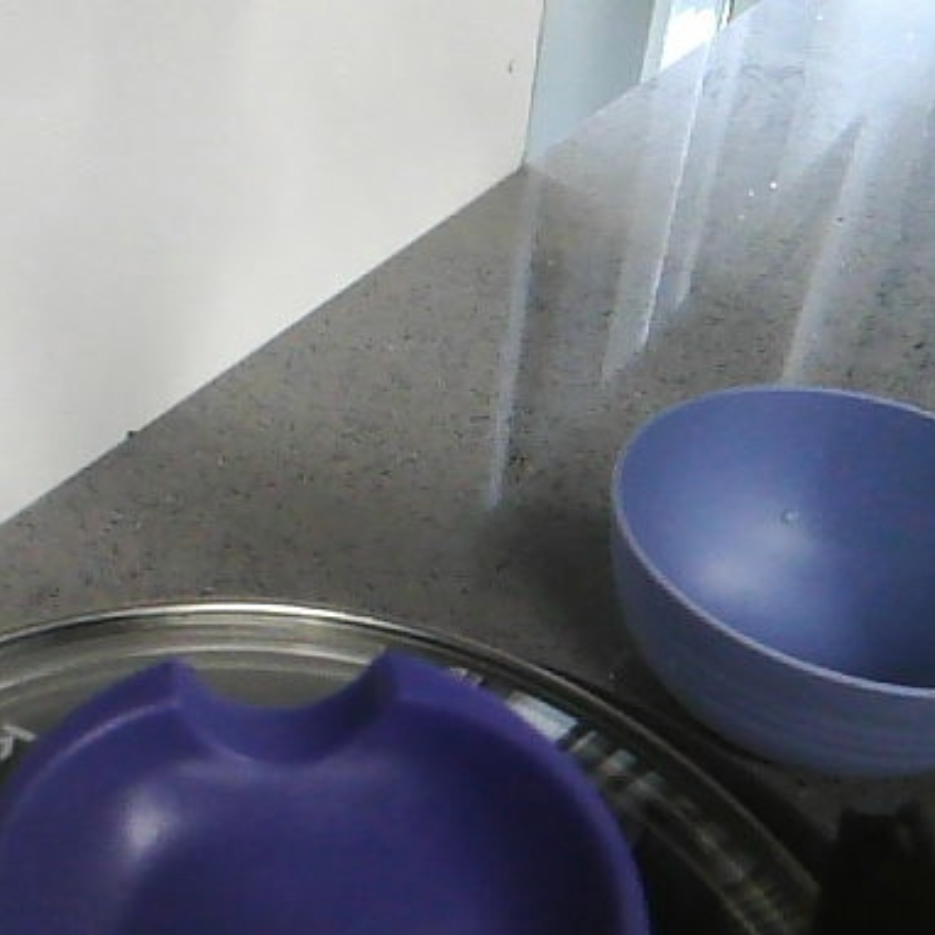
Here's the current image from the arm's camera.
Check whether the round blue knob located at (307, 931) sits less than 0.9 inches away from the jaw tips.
Yep
